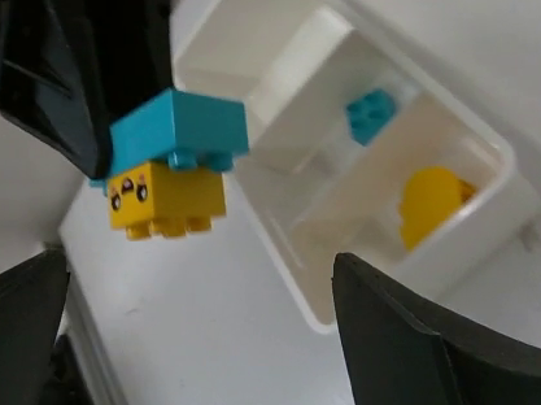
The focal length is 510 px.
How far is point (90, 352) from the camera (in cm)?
63.6
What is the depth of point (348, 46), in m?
0.38
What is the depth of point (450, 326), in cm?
8.9
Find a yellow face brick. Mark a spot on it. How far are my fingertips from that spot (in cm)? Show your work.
Where the fingertips would meet: at (197, 261), depth: about 14.9 cm
Yellow face brick: at (156, 199), depth: about 17.3 cm
Ahead = object depth - fingertip depth = 17.3 - 14.9 = 2.4 cm
Right of the fingertips: about -1.5 cm
Down from the fingertips: about -1.8 cm
Distance = sqrt(ahead^2 + right^2 + down^2) = sqrt(2.4^2 + (-1.5)^2 + (-1.8)^2) = 3.4 cm
